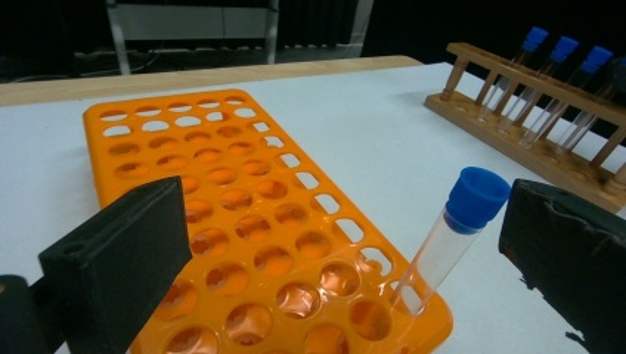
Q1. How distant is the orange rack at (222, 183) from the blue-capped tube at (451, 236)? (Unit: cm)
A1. 12.9

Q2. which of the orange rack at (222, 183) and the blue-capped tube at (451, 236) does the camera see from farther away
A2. orange rack

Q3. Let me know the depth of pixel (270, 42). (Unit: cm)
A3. 176.9

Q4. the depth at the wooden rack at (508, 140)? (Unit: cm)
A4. 37.1

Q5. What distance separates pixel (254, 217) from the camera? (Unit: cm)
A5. 17.1

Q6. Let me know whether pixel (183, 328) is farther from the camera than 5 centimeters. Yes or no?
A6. Yes

